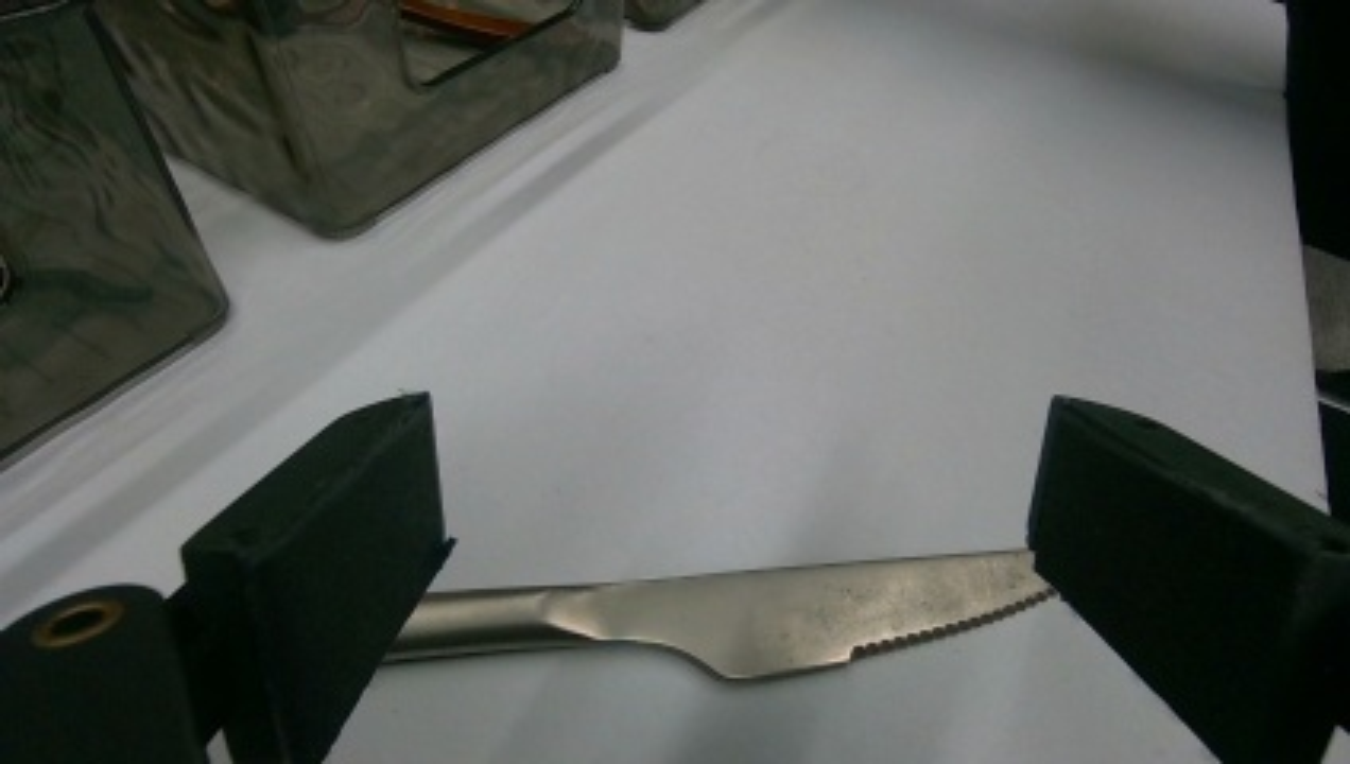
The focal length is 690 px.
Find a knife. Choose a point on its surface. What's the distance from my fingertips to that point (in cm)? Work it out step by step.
Where the fingertips would meet: at (733, 428), depth ≈ 11.4 cm
Knife: at (733, 612), depth ≈ 13.8 cm
Ahead = object depth - fingertip depth = 13.8 - 11.4 = 2.4 cm
Right of the fingertips ≈ 0.2 cm
Down from the fingertips ≈ 3.9 cm
Straight-line distance = √(ahead² + right² + down²) = √(2.4² + 0.2² + 3.9²) = 4.6 cm
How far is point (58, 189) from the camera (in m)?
0.129
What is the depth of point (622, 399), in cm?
17.3
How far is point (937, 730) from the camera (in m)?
0.130
